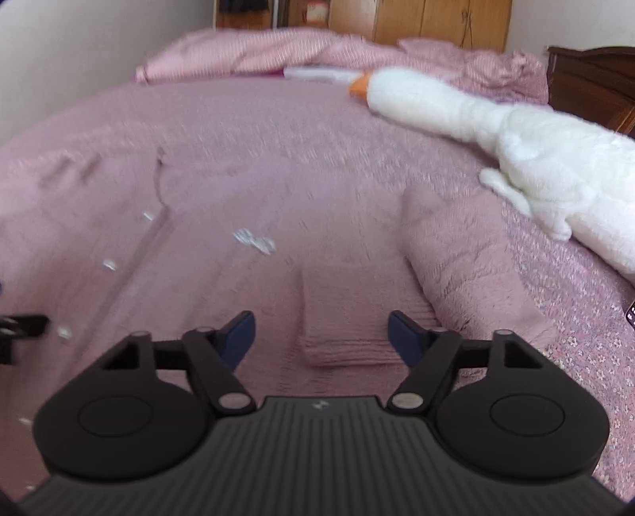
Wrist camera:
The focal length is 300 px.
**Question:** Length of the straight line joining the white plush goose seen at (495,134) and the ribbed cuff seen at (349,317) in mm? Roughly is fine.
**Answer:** 385mm.

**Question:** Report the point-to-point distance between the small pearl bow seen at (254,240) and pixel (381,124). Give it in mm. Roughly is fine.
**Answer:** 396mm.

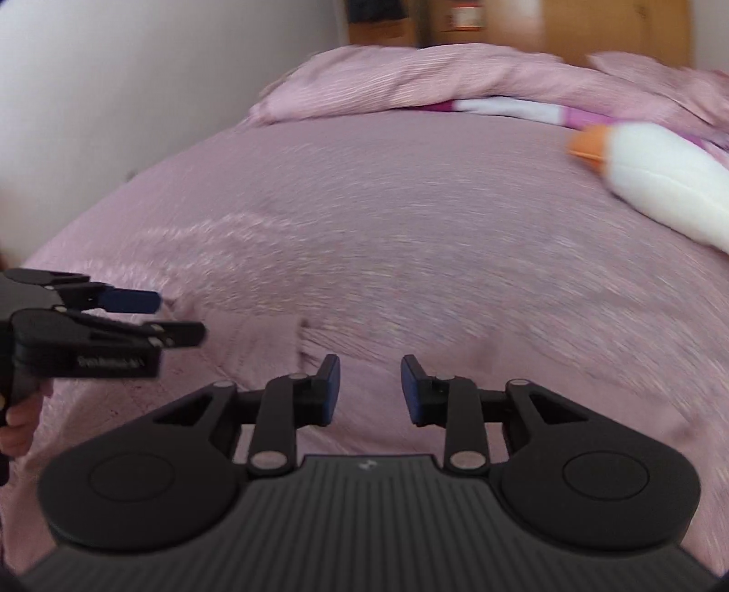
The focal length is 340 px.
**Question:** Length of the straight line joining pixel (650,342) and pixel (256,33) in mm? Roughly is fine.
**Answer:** 2679mm.

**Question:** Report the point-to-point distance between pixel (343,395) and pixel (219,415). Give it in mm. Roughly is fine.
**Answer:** 138mm.

